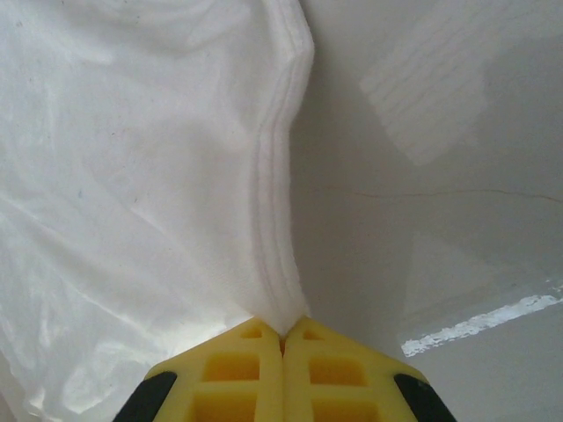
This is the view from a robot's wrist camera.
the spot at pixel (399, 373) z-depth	64 mm
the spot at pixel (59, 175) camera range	248 mm
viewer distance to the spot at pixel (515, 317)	113 mm
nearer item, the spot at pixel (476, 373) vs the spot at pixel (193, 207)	The spot at pixel (476, 373)
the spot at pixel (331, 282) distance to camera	150 mm
